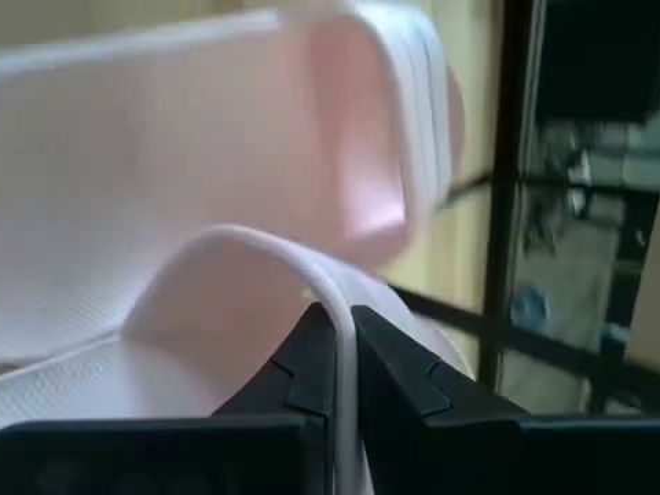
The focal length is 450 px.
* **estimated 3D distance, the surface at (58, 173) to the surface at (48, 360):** 6.4 centimeters.
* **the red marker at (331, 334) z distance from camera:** Can't see any red marker.
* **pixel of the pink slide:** (146, 261)
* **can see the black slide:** No.
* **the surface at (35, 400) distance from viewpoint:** 14.3 centimeters.
